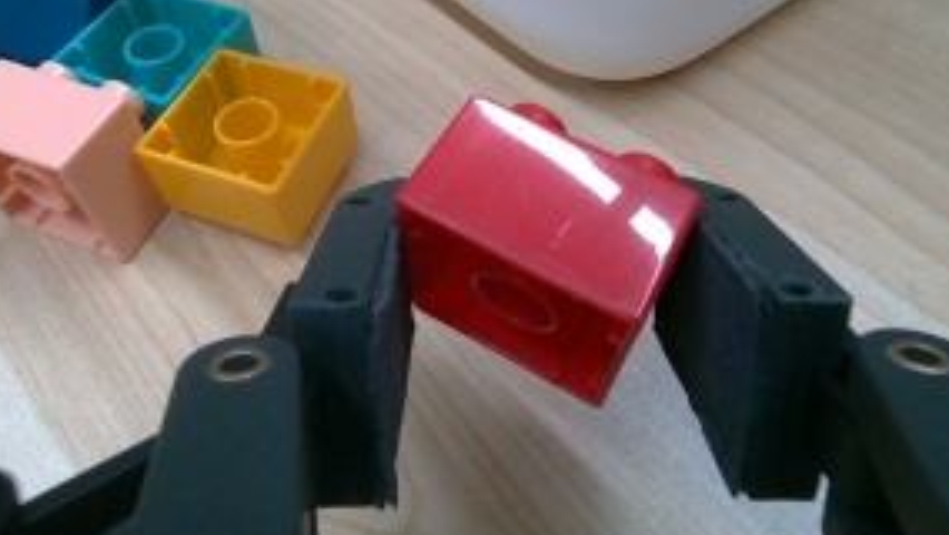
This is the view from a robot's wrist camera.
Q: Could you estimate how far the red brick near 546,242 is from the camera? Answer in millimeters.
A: 81
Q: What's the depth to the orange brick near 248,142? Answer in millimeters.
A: 142
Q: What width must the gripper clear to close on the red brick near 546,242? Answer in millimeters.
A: 31
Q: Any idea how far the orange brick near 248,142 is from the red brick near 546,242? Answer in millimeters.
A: 82
